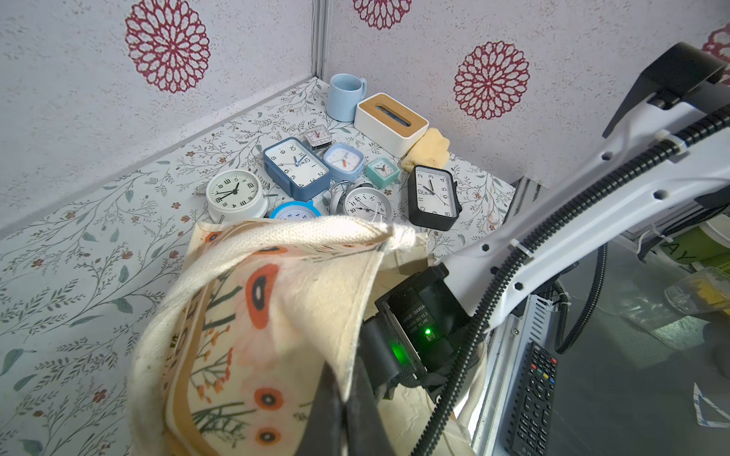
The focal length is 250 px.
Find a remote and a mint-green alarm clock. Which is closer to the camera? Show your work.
Remote: pixel (533, 412), depth ≈ 37.4 cm
Mint-green alarm clock: pixel (381, 171), depth ≈ 60.8 cm
Depths: 37.4 < 60.8
Closer: remote
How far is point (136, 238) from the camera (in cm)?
45.4
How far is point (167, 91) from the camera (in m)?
0.543
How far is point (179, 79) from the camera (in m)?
0.550
